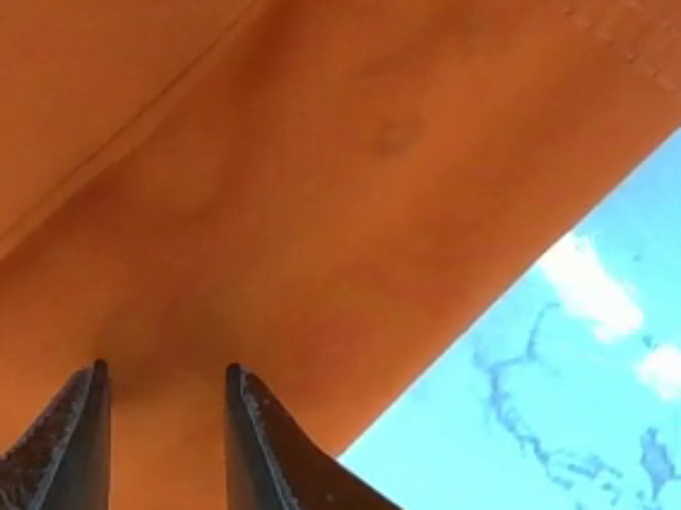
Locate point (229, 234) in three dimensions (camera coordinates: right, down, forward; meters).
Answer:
(-0.018, -0.003, 0.153)

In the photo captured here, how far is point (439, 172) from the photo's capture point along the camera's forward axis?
15.2cm

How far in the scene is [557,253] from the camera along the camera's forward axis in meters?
0.166

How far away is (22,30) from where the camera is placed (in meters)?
0.137

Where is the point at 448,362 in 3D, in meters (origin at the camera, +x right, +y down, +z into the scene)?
(0.018, 0.019, 0.170)

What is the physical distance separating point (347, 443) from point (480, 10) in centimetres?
7.4

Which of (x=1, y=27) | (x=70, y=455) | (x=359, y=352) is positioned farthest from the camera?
(x=359, y=352)

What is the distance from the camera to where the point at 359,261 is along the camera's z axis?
0.510 ft

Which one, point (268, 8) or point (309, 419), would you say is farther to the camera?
point (309, 419)

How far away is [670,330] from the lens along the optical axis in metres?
0.171

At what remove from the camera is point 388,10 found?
14.4 cm

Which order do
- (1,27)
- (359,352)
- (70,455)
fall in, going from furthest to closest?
(359,352)
(1,27)
(70,455)

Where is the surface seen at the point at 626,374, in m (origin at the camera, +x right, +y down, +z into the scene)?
(0.049, 0.021, 0.173)

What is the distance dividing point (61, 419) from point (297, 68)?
0.064m

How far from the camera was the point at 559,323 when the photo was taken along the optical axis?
0.169 meters

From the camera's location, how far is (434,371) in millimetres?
170

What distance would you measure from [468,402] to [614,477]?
0.100 ft

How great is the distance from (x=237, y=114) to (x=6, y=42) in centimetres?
3.7

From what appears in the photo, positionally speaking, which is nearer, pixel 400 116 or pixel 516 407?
pixel 400 116

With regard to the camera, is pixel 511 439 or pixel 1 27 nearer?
pixel 1 27

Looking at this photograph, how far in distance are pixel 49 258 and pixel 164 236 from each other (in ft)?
0.064

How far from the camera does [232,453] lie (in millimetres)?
136

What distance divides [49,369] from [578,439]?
9.4 centimetres
